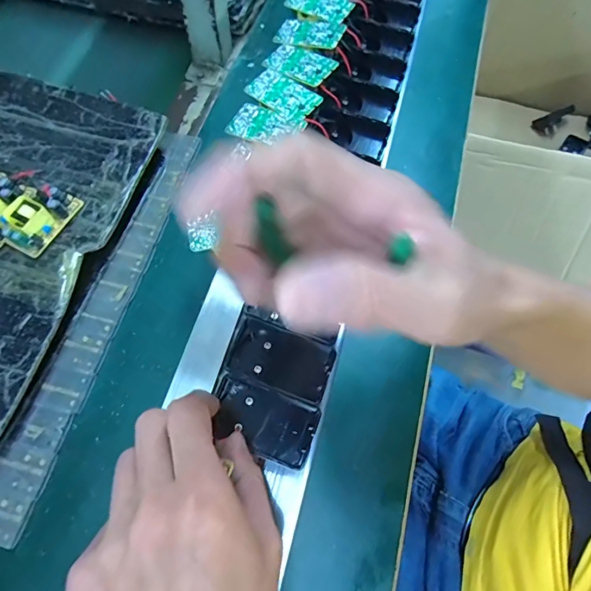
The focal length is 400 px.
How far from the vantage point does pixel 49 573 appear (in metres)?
0.293

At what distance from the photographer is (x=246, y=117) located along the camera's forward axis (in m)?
0.345

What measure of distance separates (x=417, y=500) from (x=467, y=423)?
10.6cm

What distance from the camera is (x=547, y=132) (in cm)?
82.1

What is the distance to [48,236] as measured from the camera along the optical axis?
1.122 ft

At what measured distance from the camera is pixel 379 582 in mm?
298

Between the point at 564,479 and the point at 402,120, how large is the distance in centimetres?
40.4

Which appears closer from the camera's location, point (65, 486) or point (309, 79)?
point (65, 486)

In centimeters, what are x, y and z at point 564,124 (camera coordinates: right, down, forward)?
(57.3, -36.5, 84.5)

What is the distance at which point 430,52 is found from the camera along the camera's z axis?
496 millimetres

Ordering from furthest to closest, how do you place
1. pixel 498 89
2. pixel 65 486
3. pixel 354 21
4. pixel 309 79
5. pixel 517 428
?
pixel 498 89 > pixel 517 428 > pixel 354 21 > pixel 309 79 > pixel 65 486

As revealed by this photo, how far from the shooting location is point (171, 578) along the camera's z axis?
0.162 metres

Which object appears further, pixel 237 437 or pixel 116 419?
pixel 116 419

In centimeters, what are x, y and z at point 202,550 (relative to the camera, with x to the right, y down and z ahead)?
(-3.8, 10.5, 16.3)

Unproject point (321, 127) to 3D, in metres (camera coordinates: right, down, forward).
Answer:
(0.024, -0.150, 0.353)

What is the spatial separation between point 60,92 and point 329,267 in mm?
428

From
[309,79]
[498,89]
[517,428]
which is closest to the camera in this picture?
[309,79]

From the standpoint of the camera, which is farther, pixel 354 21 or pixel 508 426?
pixel 508 426

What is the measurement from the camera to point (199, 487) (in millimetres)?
175

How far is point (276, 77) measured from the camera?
1.179 ft

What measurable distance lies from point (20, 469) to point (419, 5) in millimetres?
579

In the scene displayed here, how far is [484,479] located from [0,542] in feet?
1.410

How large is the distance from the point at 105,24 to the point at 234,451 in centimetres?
56.7
